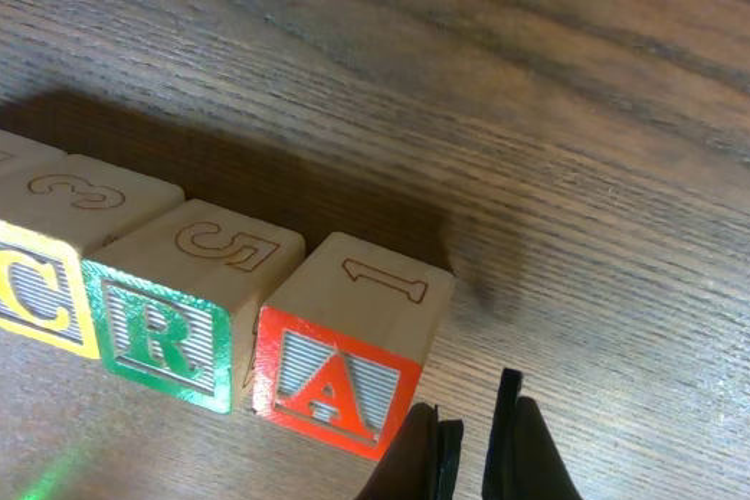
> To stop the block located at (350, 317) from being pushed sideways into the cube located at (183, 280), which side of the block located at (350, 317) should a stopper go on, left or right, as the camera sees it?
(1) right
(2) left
2
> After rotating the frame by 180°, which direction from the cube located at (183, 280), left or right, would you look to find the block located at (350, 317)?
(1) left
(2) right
1
